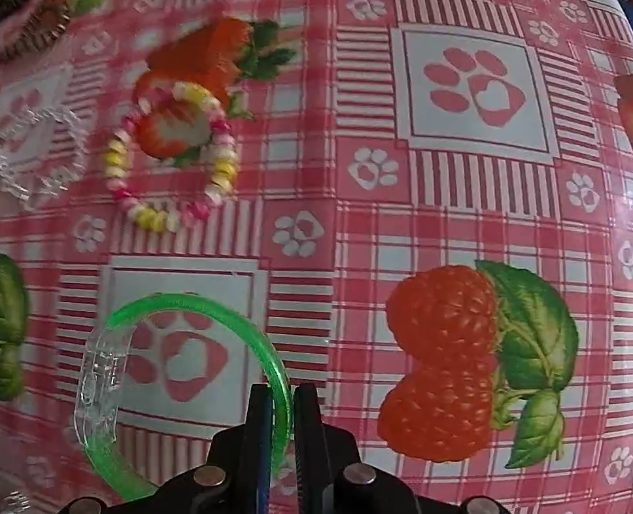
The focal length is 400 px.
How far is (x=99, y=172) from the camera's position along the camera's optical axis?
6.74 inches

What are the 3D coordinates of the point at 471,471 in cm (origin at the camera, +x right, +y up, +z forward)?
(6.3, -8.3, 13.5)

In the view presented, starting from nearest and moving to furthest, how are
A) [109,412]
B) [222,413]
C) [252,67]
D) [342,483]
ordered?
[342,483] < [109,412] < [222,413] < [252,67]

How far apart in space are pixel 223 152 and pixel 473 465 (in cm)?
16.4

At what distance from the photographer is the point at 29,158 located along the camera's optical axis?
0.179m

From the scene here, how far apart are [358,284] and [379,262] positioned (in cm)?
1.2

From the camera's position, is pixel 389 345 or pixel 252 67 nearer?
pixel 389 345

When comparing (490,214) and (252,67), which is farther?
(252,67)

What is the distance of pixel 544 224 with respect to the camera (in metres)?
0.150

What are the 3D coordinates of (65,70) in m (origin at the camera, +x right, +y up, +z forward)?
(-0.147, 0.118, 0.189)

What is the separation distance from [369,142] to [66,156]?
0.494 ft

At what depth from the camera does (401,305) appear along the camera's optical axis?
0.148 meters

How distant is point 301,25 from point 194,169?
0.297ft

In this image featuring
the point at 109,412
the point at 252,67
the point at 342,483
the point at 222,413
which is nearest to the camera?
the point at 342,483

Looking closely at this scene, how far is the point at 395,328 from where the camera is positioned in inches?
5.78

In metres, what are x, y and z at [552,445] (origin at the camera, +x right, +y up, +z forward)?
(0.101, -0.075, 0.133)

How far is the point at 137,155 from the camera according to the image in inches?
6.71

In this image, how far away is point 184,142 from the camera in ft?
0.554

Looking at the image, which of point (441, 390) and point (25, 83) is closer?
point (441, 390)

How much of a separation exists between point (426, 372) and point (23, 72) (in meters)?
0.293

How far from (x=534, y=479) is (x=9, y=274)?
0.271 m

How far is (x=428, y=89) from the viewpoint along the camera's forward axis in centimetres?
16.4

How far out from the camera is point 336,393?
14.4cm
